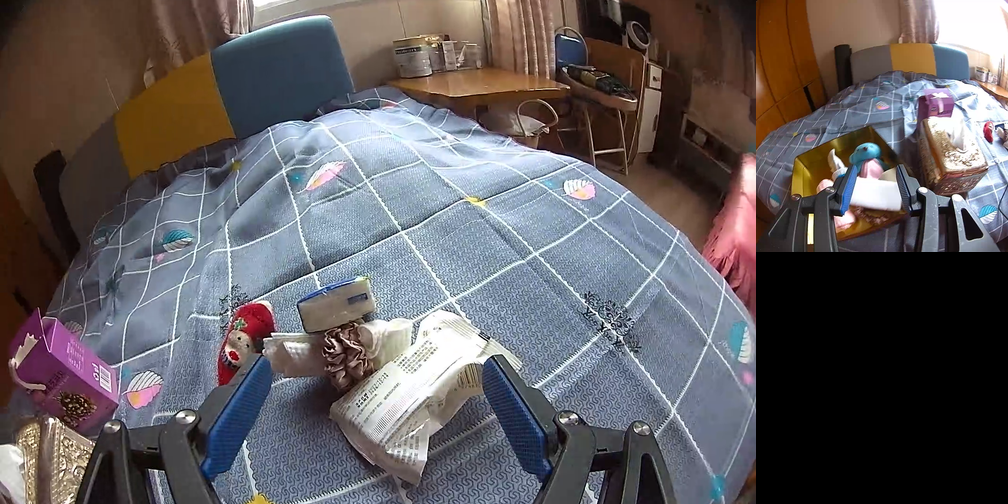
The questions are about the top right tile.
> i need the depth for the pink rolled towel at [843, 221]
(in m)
Approx. 0.155 m
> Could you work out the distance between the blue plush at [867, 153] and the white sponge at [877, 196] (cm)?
Approx. 10.8 cm
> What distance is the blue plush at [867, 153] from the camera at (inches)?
Approx. 10.8 in
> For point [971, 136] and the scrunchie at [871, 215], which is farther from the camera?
Point [971, 136]
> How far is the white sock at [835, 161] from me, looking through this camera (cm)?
Approx. 27.2 cm
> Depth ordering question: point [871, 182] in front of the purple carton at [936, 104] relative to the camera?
Yep
